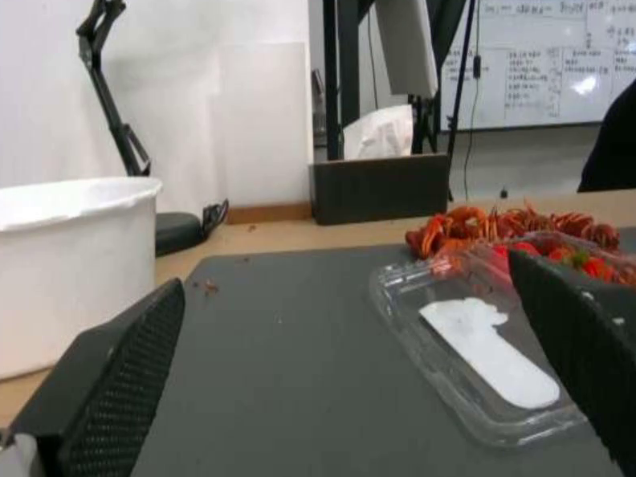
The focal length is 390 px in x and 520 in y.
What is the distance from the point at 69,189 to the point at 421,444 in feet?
1.41

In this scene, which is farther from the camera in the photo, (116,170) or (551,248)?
(116,170)

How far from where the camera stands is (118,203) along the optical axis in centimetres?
32.4

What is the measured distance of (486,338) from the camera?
0.29 metres

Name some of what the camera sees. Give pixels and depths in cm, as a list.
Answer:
- box (480,352): 27.6 cm

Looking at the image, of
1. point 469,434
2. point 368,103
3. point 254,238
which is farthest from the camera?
point 368,103

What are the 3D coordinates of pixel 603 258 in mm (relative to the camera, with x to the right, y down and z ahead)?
(247, 13, 339)

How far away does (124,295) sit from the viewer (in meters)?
0.38

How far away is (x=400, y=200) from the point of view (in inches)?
25.82

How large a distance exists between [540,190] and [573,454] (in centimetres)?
308.9

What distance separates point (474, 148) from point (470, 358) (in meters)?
2.75

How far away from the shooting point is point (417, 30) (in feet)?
3.95

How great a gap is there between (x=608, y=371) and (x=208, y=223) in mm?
617

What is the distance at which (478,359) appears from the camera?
26.9 centimetres

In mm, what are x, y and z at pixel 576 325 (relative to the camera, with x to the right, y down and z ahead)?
(61, 15, 93)

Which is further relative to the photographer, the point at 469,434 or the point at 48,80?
the point at 48,80

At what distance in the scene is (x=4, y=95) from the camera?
657 millimetres

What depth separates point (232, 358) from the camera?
306mm
